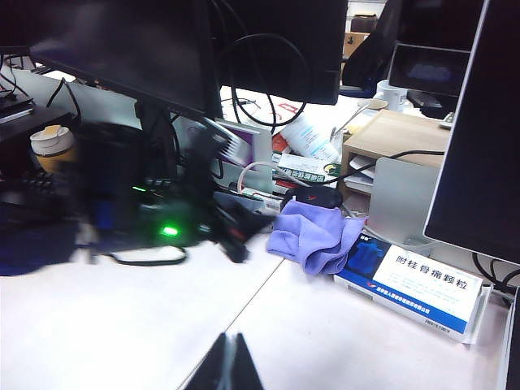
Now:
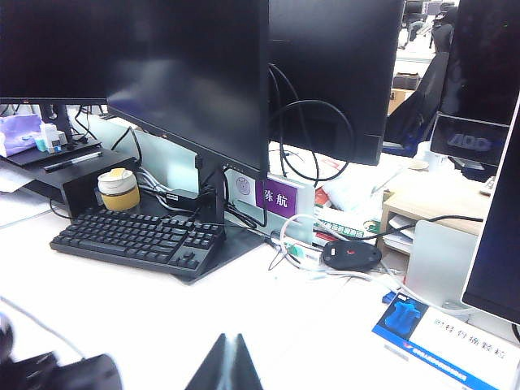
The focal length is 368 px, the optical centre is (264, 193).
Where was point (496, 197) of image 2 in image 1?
[458, 125]
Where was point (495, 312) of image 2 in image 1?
[456, 242]
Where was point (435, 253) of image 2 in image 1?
[396, 190]
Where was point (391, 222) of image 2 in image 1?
[351, 163]
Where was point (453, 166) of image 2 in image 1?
[412, 105]
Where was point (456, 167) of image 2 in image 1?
[415, 106]
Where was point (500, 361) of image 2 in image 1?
[461, 292]
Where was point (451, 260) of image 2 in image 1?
[412, 196]
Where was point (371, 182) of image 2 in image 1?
[331, 124]
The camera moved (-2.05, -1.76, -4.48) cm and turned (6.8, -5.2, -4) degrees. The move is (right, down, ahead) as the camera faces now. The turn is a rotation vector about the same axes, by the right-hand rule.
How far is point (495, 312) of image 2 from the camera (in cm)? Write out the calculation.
In image 1: (456, 242)
Lens distortion: small
With the camera's turn undone = (456, 242) rotated by (-6.8, 5.2, 4) degrees = (501, 307)
Parallax in x = 501 − 495 = 6 px, too small to triangulate
Estimated depth ≈ 40.3 cm
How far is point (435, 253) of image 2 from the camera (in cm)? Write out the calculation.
In image 1: (396, 190)
Lens distortion: small
With the camera's turn undone = (396, 190) rotated by (-6.8, 5.2, 4) degrees = (435, 245)
Parallax in y = 245 − 253 = -8 px, too small to triangulate
Estimated depth ≈ 61.2 cm
